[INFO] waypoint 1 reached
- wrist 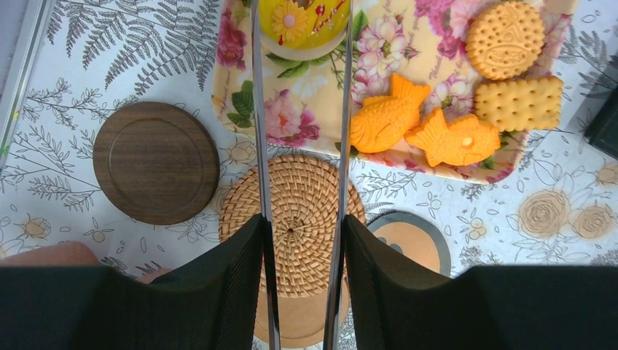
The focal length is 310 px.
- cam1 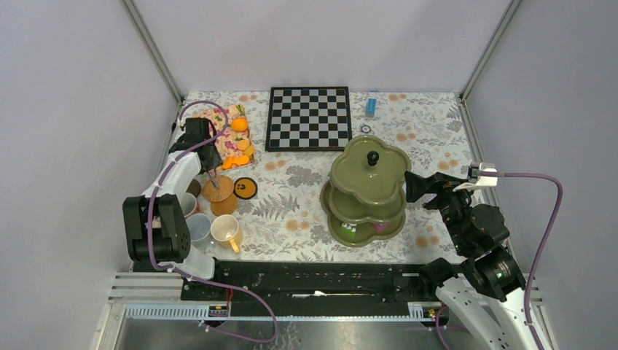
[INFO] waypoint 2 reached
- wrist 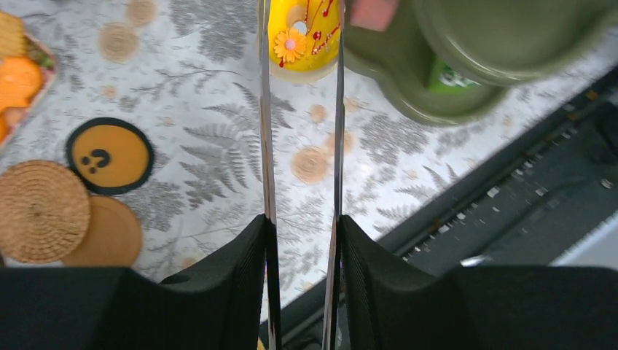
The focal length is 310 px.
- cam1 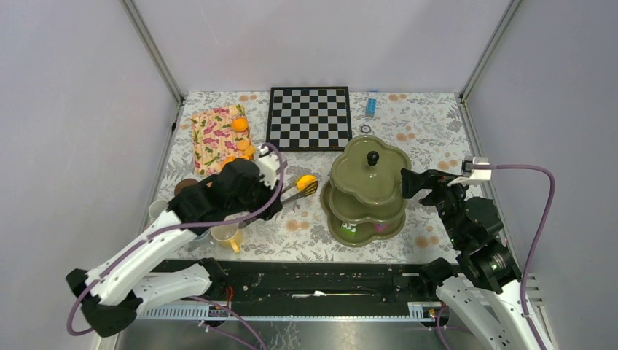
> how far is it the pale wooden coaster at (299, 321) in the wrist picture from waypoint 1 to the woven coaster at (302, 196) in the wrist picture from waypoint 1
I'd say 0.106 metres.
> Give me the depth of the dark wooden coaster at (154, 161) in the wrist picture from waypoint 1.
Its depth is about 0.221 metres.
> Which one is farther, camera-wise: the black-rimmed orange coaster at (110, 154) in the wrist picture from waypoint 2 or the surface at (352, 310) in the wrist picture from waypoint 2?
The black-rimmed orange coaster at (110, 154) in the wrist picture from waypoint 2 is further away.
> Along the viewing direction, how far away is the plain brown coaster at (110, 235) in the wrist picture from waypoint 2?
Maybe 0.329 metres.
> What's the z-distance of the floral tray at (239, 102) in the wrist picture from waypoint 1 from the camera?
Close to 0.215 metres.
